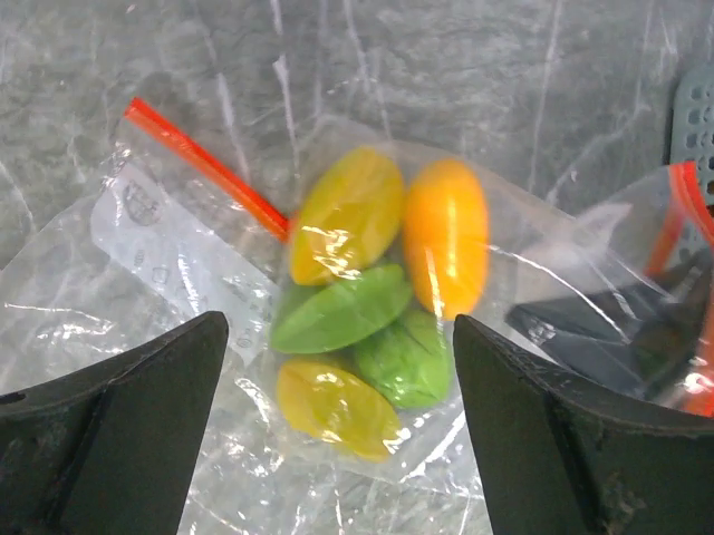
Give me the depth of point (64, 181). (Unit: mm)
246 millimetres
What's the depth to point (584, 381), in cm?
9.1 centimetres
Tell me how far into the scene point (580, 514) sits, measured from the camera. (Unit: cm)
7.0 centimetres
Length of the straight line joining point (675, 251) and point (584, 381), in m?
0.188 metres
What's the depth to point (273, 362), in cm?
30.8 centimetres
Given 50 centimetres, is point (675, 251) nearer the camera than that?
yes
